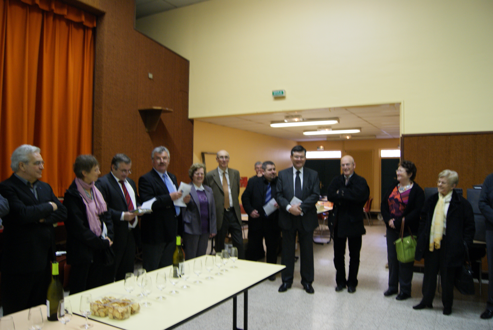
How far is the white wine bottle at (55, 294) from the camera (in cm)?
188.2
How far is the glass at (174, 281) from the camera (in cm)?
231.1
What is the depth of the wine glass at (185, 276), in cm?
242.8
